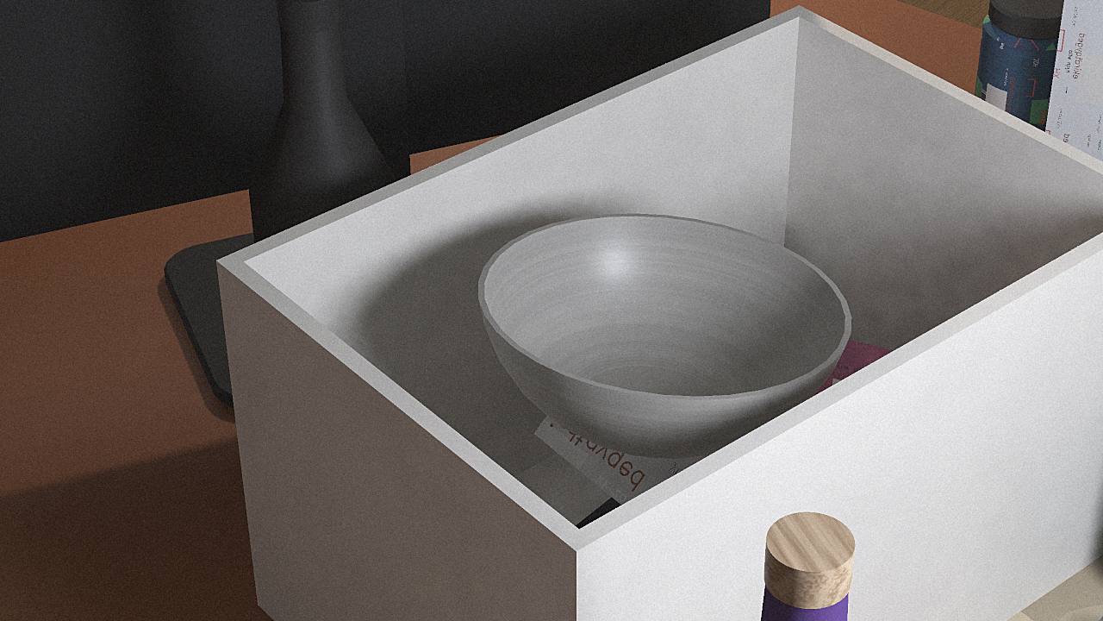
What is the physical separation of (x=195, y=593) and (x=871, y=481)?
15.10 inches

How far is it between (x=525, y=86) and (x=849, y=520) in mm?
436

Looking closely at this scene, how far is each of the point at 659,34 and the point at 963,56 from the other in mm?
359

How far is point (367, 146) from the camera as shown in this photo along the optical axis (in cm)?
111.6

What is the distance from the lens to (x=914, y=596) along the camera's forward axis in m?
1.060

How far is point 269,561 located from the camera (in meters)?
1.116

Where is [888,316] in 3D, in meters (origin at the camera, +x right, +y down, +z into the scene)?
(0.191, 0.003, 1.245)

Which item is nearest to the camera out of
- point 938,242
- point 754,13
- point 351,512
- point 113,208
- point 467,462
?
point 467,462

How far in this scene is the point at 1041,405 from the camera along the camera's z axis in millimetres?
1054

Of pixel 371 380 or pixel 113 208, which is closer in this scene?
pixel 371 380

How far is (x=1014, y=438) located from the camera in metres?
1.052

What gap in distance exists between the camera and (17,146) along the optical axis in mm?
1221

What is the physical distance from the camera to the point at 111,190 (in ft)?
4.130

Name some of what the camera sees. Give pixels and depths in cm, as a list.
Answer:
- bowl [660, 329]: 109.3 cm

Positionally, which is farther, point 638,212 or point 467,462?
point 638,212

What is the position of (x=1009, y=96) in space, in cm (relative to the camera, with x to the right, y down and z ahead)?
(28.7, -13.4, 137.7)

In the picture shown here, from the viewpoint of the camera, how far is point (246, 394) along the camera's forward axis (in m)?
1.056
